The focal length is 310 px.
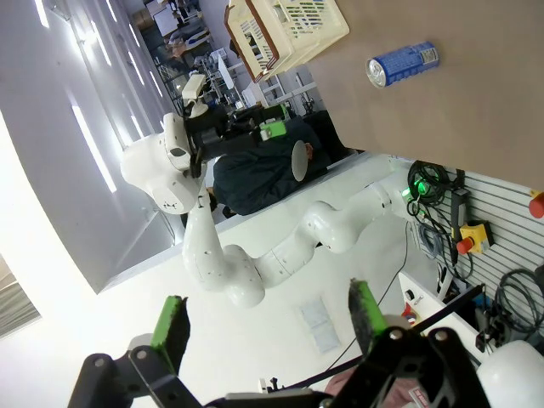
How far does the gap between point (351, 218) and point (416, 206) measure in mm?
230

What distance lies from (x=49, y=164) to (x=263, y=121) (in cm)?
233.1

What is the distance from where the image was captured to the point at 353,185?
1768mm

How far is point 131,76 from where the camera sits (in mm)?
5208

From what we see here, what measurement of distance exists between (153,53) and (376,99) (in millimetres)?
7120

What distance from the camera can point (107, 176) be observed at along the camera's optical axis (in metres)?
3.034

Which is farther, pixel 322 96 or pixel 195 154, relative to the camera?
pixel 322 96

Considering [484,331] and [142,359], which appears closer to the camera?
[142,359]

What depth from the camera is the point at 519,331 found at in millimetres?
614

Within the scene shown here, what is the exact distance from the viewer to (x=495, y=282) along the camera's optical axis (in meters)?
0.719

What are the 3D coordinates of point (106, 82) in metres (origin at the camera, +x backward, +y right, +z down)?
(-4.106, -2.661, -2.086)

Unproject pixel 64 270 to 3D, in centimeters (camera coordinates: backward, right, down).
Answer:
(-175.3, -144.5, 40.6)

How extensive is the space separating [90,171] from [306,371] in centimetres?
266.7

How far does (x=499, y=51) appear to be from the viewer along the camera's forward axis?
29.9cm

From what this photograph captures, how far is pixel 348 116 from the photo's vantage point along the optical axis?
36.37 inches

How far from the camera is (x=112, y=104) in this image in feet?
13.471

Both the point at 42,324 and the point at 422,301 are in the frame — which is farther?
the point at 42,324
